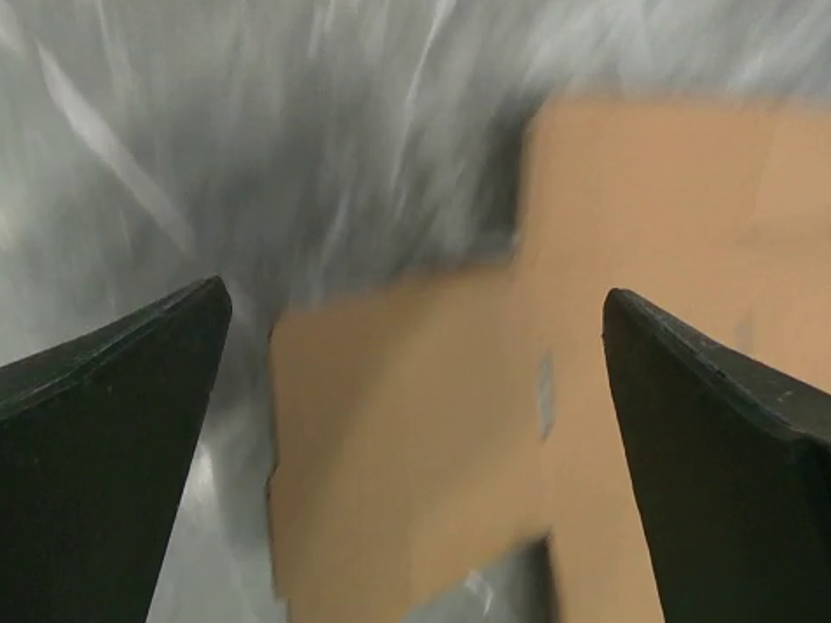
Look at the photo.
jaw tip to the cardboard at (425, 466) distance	3.8 inches
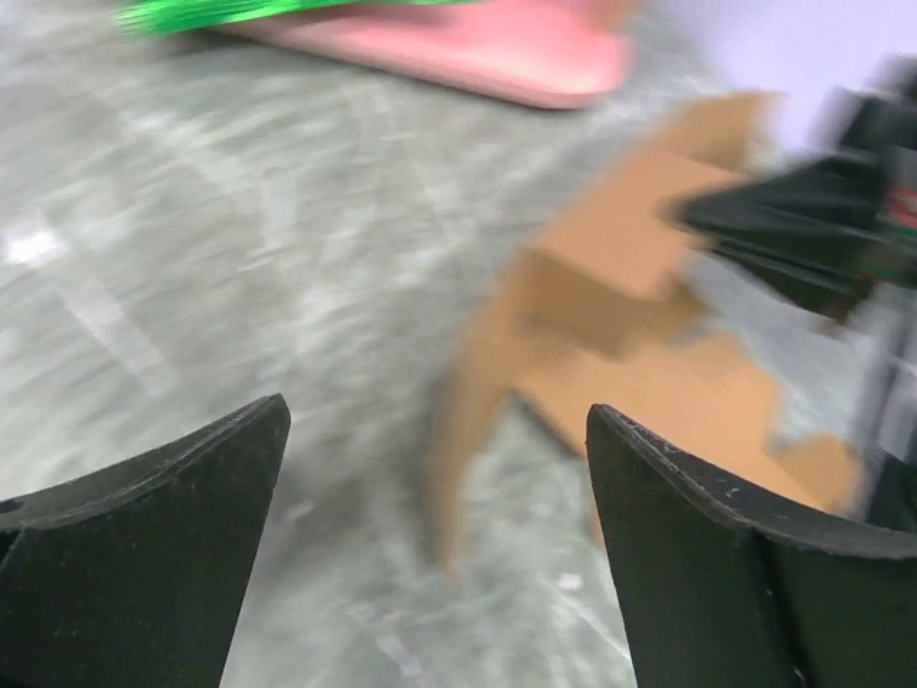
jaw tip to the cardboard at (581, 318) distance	4.6 inches
